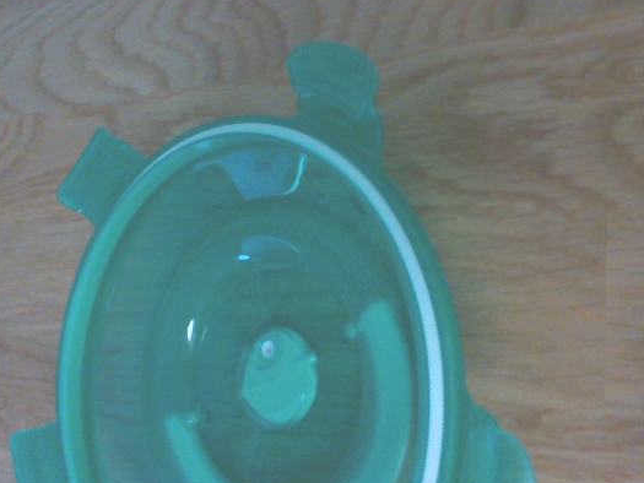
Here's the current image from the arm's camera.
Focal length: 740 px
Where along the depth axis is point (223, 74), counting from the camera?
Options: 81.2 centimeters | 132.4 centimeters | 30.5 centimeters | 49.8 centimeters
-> 30.5 centimeters
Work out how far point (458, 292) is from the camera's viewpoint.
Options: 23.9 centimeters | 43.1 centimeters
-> 23.9 centimeters
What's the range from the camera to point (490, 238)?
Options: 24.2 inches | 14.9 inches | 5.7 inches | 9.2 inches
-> 9.2 inches
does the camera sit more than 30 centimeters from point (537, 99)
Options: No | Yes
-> No
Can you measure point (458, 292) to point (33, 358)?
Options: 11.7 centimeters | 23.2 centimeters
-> 23.2 centimeters
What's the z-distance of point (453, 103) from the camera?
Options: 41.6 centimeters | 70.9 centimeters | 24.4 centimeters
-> 24.4 centimeters
